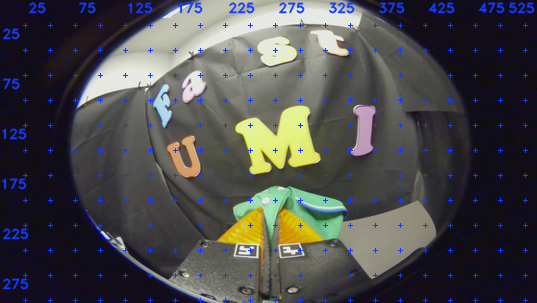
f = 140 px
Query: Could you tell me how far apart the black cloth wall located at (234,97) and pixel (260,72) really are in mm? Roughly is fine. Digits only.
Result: 188
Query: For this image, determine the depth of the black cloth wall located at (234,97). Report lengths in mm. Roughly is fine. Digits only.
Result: 595
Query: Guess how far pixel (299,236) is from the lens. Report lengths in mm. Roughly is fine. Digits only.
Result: 86
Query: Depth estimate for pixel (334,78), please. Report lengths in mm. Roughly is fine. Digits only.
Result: 485
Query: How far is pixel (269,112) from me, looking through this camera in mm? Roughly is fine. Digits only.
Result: 591
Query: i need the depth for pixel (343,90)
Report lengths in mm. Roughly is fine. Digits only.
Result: 500
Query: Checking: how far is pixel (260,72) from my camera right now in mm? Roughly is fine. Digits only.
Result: 538
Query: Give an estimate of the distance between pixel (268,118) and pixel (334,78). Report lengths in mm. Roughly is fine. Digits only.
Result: 398
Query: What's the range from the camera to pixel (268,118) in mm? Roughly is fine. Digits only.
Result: 601
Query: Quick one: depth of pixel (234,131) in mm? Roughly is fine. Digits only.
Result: 644
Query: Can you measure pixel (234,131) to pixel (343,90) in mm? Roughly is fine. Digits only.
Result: 573
